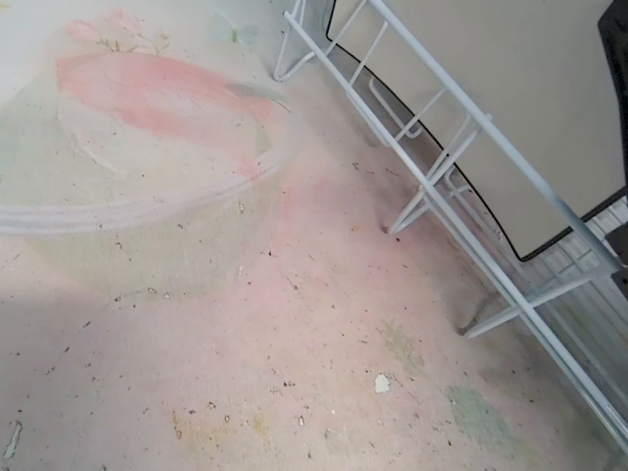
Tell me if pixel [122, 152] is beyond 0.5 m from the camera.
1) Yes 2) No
2) No

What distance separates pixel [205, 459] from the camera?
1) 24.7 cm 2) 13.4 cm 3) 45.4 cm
1) 24.7 cm

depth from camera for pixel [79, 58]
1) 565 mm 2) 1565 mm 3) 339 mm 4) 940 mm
3) 339 mm

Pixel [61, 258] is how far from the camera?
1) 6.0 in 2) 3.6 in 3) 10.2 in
3) 10.2 in

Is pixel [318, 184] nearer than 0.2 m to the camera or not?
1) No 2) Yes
1) No

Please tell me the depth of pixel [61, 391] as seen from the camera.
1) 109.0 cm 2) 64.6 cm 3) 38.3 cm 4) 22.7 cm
4) 22.7 cm

